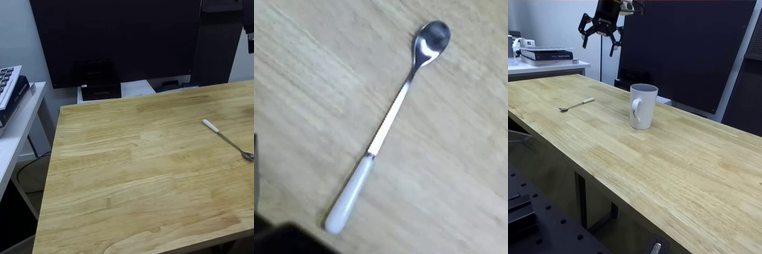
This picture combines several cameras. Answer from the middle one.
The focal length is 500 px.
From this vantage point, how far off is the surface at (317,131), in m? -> roughly 0.364 m
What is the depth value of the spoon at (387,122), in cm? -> roughly 38.2 cm
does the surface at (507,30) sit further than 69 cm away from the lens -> nope
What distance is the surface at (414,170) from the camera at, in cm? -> roughly 39.3 cm
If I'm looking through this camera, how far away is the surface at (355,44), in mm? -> roughly 370 mm
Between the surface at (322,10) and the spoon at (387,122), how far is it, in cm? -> roughly 9.7 cm
